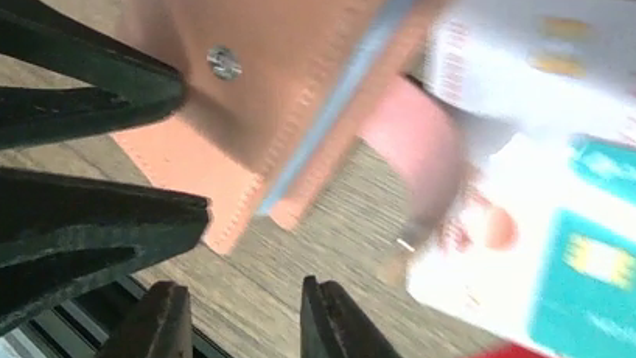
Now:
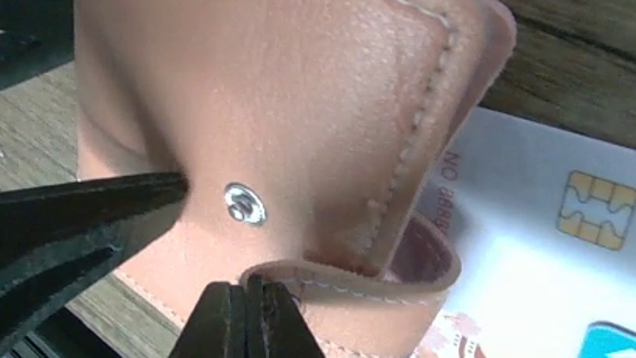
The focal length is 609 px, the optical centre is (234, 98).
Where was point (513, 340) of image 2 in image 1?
[512, 170]
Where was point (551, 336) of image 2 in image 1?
[541, 159]
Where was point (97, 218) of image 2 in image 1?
moved
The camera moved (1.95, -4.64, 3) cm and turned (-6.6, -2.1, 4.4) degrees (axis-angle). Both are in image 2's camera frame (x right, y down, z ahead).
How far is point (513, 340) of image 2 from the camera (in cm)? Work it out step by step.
In image 1: (512, 170)
Lens distortion: small
Without the rotation = (512, 170) rotated by (6.6, 2.1, -4.4) degrees = (540, 78)
Parallax in y = 78 - 340 = -262 px
Pixels from centre = 78 - 98 = -20 px
Depth = (focal length · move down - pixels from centre · move ahead) / parallax = (609 · (-4.64) - (-20) · 3) / (-262) = (-2825.76 - (-60)) / (-262) = -2765.76 / (-262) = 10.6 cm
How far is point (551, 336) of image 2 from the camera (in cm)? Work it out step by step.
In image 1: (541, 159)
Lens distortion: small
Without the rotation = (541, 159) rotated by (6.6, 2.1, -4.4) degrees = (570, 64)
Parallax in y = 64 - 336 = -272 px
Pixels from centre = 64 - 98 = -34 px
Depth = (focal length · move down - pixels from centre · move ahead) / parallax = (609 · (-4.64) - (-34) · 3) / (-272) = (-2825.76 - (-102)) / (-272) = -2723.76 / (-272) = 10.0 cm
